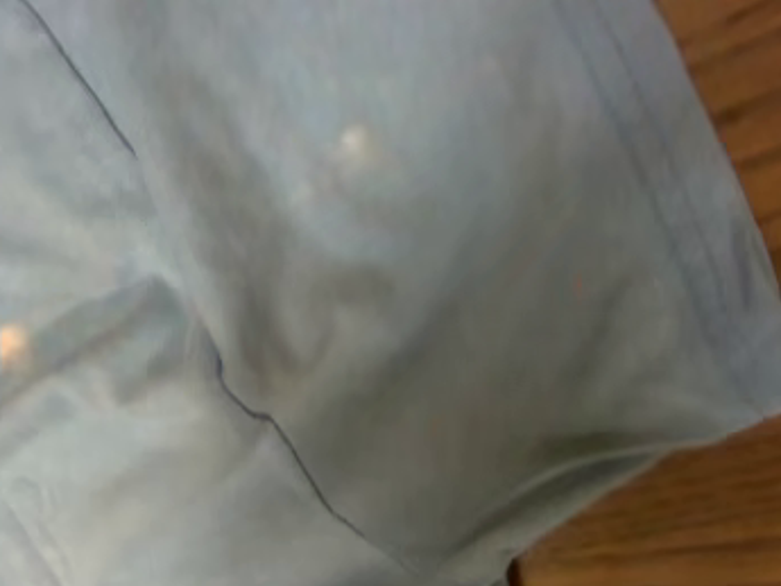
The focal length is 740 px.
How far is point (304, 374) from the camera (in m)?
0.187
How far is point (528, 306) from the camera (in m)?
0.168
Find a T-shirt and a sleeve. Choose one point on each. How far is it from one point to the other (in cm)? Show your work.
T-shirt: at (173, 306), depth ~ 19.0 cm
Sleeve: at (476, 277), depth ~ 16.9 cm
Difference across the image ~ 7.3 cm
Depth difference = 19.0 - 16.9 = 2.1 cm
Distance = sqrt(difference across the image**2 + depth difference**2) = sqrt(7.3**2 + 2.1**2) = 7.6 cm
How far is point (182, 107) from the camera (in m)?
0.175
